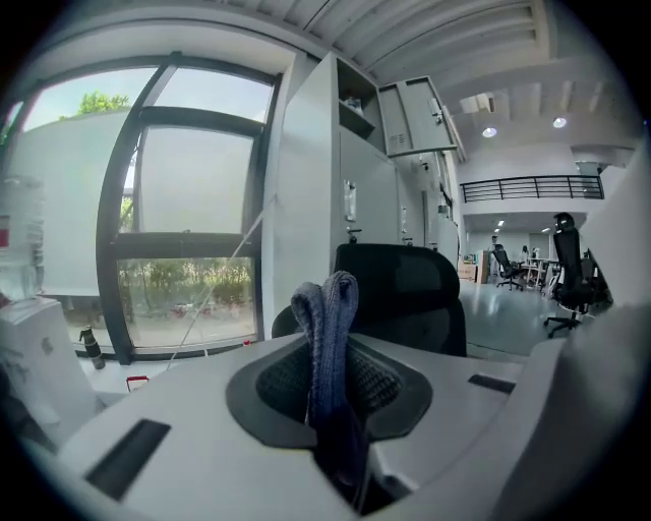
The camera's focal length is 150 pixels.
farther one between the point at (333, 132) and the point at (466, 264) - the point at (466, 264)
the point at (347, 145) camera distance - 15.1 inches
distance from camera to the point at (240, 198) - 36.7 inches
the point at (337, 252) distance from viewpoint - 11.9 inches
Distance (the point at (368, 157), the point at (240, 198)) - 33.9 inches
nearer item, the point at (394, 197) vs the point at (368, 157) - the point at (368, 157)
